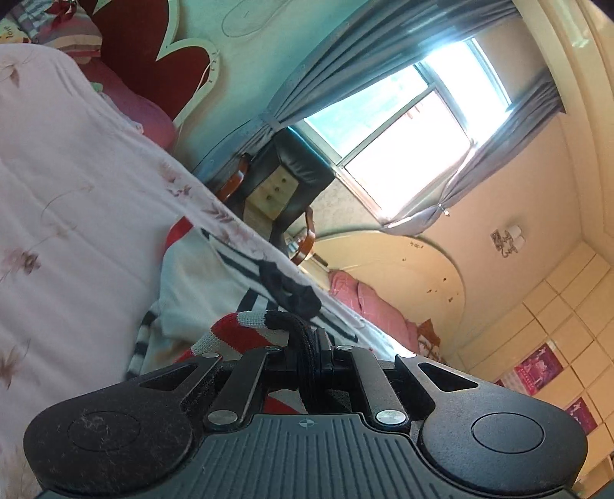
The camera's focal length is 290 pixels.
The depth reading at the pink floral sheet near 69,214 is 222 millimeters.
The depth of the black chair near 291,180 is 1604 millimeters.
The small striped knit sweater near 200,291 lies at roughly 330 millimeters from the camera.
